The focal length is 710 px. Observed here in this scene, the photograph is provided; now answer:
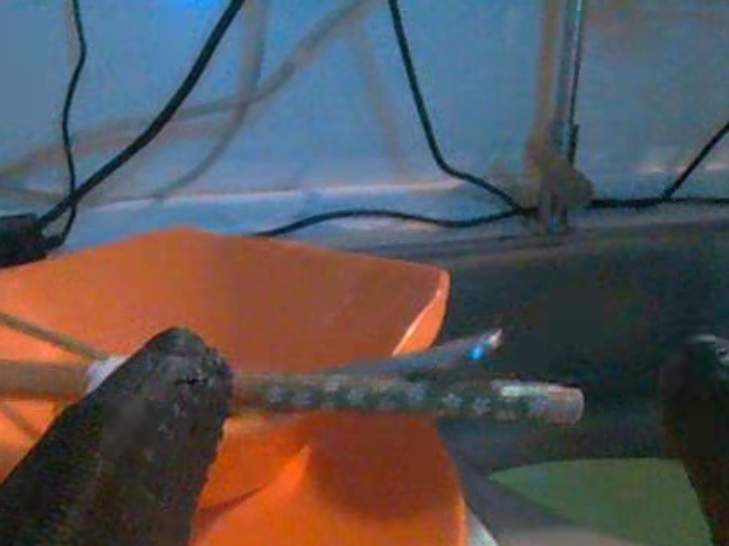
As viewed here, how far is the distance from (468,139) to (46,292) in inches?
15.21

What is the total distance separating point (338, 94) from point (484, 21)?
0.424 ft

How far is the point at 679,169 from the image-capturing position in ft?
2.23

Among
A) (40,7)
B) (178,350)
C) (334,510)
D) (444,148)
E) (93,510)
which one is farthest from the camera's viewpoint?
(444,148)

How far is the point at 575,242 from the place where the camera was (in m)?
0.57

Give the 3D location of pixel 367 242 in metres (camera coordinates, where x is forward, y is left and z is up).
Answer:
(0.548, -0.003, 0.022)

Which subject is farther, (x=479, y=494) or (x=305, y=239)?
(x=305, y=239)

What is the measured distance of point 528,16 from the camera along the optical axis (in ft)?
1.86

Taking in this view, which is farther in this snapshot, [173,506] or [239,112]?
[239,112]

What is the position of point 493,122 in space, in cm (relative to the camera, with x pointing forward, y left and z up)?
(58.9, -10.8, 12.4)

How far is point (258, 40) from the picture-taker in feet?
1.66

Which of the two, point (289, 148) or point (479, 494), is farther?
point (289, 148)

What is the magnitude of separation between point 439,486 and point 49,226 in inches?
14.85

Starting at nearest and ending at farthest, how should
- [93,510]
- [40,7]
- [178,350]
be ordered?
[93,510]
[178,350]
[40,7]

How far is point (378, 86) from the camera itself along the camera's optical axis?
550mm

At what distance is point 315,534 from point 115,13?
0.39 metres

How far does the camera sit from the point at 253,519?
0.23m

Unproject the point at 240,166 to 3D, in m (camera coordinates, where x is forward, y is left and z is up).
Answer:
(0.545, 0.094, 0.080)

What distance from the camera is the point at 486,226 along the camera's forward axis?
0.60 meters

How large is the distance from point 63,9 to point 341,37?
7.36 inches

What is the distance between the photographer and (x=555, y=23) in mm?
576

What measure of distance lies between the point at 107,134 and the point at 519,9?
1.074ft

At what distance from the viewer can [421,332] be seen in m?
0.23
